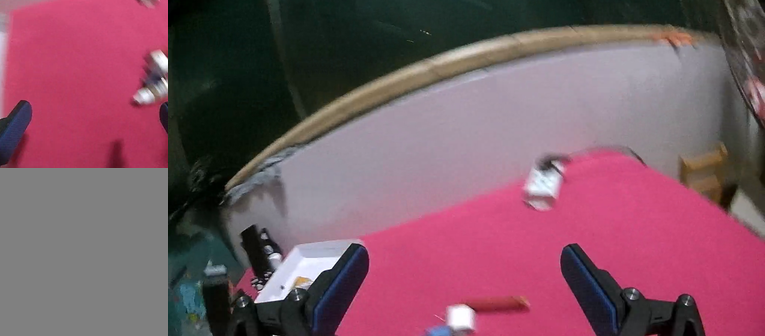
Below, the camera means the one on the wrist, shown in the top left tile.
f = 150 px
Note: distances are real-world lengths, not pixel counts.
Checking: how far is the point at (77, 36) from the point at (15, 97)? 15 cm
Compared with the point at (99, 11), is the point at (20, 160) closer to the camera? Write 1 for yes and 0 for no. 1
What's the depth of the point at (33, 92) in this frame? 20 cm
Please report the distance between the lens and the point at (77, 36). 27 cm
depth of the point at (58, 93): 20 cm
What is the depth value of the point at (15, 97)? 19 cm
